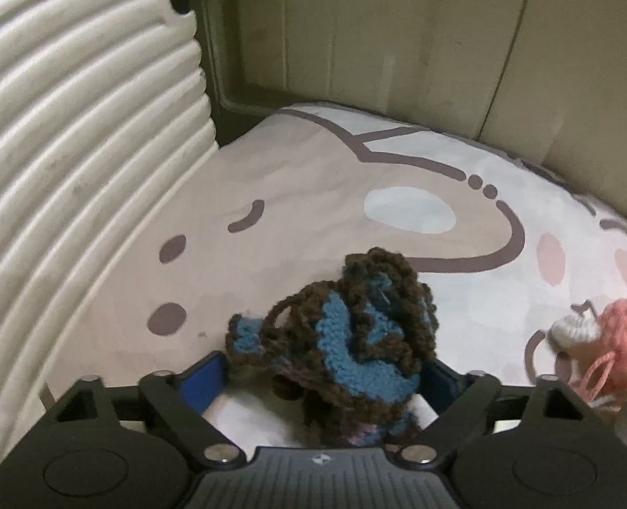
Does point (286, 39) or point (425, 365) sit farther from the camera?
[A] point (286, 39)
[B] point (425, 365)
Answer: A
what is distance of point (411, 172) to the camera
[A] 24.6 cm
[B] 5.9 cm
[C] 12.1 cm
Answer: A
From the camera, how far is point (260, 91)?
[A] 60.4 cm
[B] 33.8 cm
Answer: B
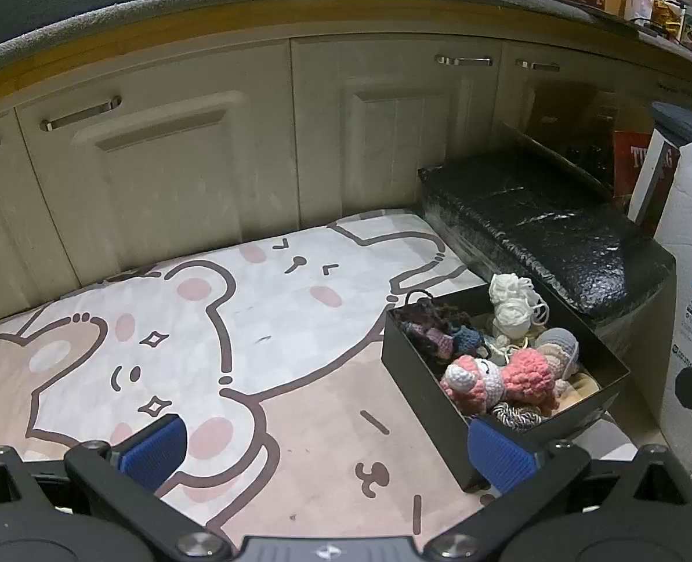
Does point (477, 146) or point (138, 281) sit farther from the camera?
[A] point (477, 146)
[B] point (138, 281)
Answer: A
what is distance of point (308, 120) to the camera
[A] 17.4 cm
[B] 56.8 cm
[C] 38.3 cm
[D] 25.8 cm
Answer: B
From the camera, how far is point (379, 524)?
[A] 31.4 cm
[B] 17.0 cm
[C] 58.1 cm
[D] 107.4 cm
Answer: A
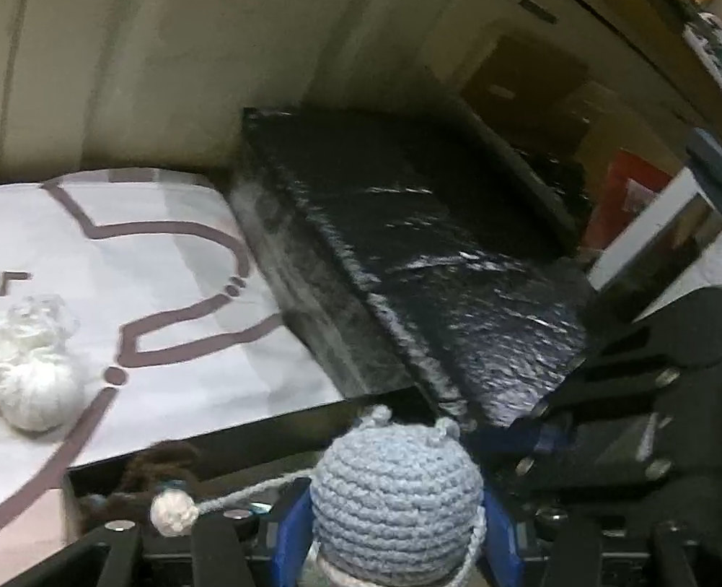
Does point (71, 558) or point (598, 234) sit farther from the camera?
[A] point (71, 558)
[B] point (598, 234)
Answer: B
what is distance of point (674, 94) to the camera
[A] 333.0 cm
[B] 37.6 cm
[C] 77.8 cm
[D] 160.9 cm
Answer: C
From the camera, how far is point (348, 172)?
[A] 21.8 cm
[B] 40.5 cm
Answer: B
